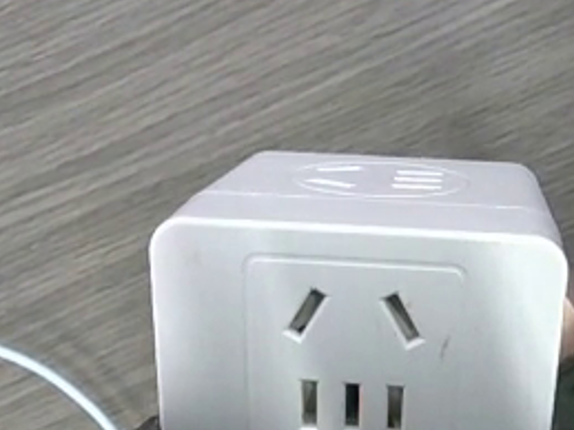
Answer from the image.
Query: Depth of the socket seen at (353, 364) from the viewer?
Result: About 4.9in.
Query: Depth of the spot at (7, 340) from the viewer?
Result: About 10.0in.
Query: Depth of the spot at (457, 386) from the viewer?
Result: About 4.8in.
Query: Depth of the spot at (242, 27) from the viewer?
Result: About 10.1in.
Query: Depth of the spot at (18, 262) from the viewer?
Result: About 10.1in.
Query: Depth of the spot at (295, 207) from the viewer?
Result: About 5.2in.
